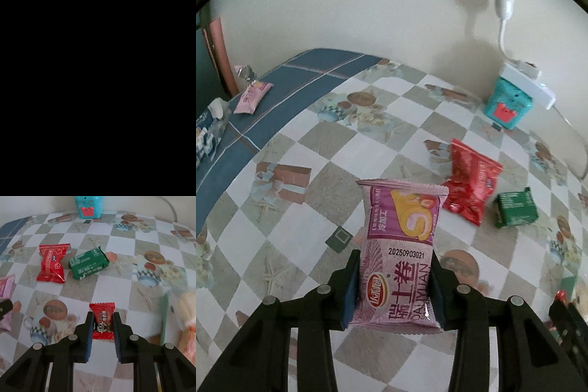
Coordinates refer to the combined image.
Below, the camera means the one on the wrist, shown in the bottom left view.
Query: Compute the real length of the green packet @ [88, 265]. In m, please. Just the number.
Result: 0.074
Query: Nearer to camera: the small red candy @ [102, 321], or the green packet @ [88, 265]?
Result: small red candy
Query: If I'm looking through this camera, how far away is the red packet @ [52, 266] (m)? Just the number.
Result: 0.211
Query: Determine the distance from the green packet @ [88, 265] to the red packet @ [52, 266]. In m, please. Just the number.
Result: 0.071
